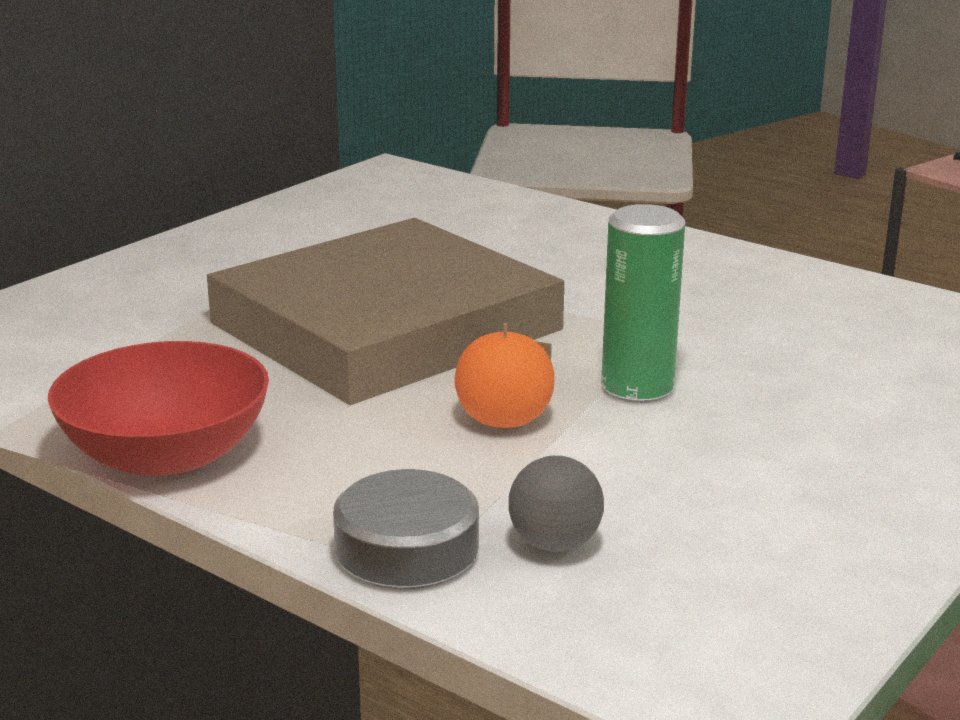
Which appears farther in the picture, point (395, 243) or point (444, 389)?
point (395, 243)

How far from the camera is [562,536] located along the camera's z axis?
839mm

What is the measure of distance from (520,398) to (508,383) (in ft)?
0.044

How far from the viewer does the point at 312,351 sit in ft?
3.464

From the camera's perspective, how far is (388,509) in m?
0.842

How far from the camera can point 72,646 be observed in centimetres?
151.7

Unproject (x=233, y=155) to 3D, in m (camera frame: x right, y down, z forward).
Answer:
(-0.256, -0.213, 1.515)

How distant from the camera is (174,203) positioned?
1.467 m

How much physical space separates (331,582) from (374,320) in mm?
280

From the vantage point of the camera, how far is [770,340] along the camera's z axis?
1.143 m

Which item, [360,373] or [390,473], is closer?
[390,473]

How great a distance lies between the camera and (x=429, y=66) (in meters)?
3.914

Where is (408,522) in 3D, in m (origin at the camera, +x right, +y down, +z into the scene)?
(-0.041, 0.092, 0.829)

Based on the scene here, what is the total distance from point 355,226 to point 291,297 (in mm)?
281

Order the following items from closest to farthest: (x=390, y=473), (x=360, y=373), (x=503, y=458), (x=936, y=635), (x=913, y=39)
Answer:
(x=936, y=635), (x=390, y=473), (x=503, y=458), (x=360, y=373), (x=913, y=39)

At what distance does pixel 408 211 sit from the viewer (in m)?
1.414

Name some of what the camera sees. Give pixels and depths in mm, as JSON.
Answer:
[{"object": "box", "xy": [381, 306], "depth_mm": 1092}, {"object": "can", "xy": [642, 302], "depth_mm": 1007}]

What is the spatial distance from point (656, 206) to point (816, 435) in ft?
0.635
